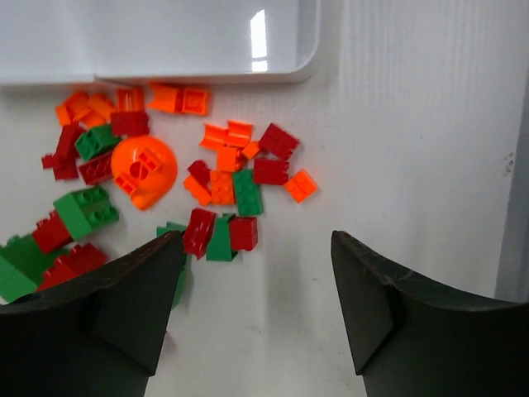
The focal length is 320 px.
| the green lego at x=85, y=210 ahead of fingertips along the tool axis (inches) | 2.4 |
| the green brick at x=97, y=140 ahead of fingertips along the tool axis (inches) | 3.8 |
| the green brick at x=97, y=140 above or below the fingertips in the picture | above |
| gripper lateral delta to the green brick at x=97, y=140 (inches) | left by 4.4 |
